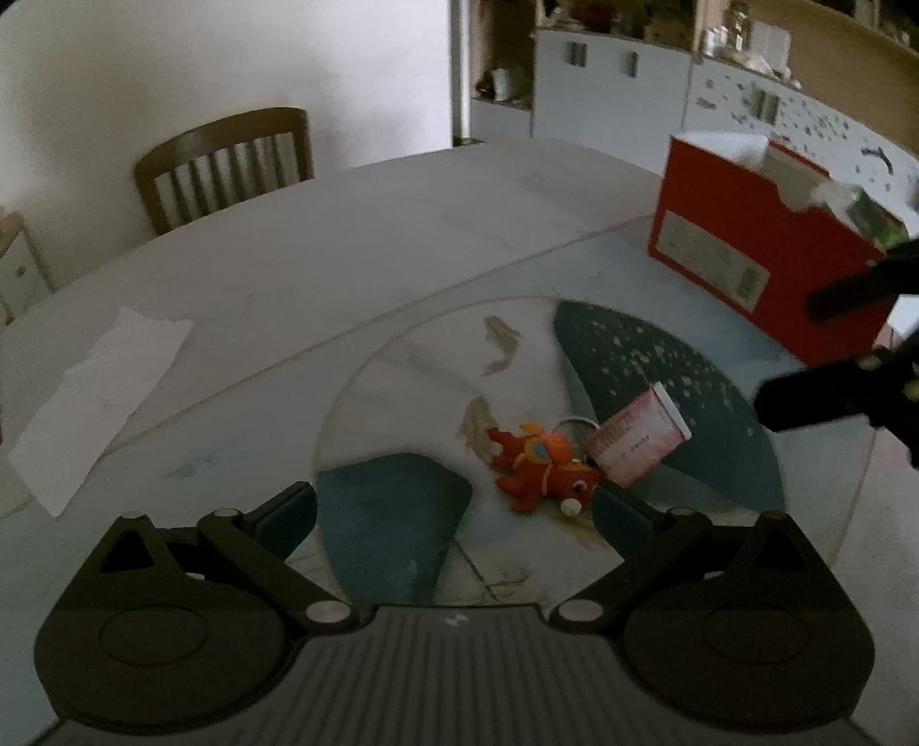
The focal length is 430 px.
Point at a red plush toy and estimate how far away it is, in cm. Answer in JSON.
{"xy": [540, 465], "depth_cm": 18.0}
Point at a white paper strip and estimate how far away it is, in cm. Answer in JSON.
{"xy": [98, 402], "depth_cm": 22.0}
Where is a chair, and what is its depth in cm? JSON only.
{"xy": [224, 167], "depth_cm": 88.9}
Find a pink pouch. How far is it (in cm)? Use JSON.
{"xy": [635, 445], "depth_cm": 17.5}
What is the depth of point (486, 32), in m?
2.211
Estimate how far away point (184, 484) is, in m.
0.184
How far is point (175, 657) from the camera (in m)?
0.041
